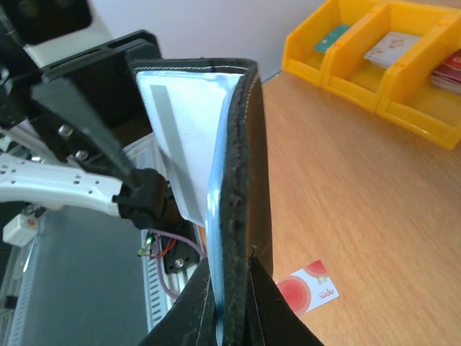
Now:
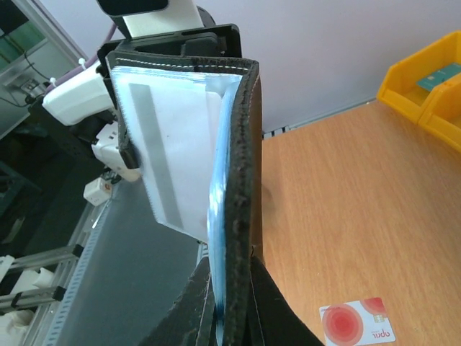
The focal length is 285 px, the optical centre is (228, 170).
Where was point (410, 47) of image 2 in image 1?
[302, 15]
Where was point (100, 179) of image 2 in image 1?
[20, 216]
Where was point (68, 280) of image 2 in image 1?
[6, 339]
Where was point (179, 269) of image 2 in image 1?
[128, 289]
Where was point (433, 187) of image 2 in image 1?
[345, 143]
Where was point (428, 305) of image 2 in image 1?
[360, 254]
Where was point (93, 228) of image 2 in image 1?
[24, 272]
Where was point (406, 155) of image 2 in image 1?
[318, 118]
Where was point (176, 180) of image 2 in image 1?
moved
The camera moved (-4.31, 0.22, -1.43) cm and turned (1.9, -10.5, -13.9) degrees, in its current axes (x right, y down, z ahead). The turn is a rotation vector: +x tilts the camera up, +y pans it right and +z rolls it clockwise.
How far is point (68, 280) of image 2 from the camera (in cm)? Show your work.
In image 1: (6, 339)
Lens distortion: small
With the camera's turn undone = (6, 339) rotated by (-1.9, 10.5, 13.9) degrees = (47, 284)
Disparity in x = 47 − 68 = -21 px
Pixels from centre = 47 − 228 = -181 px
Depth = (focal length × move right − pixels from centre × move ahead) ÷ disparity = (285 × (-4.31) − (-181) × (-1.43)) ÷ (-21) = (-1228.35 − 258.83) ÷ (-21) = -1487.18 ÷ (-21) = 70.8 cm
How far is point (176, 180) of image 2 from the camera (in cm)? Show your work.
In image 1: it moved, so can't triangulate
Depth ≈ 15.7 cm
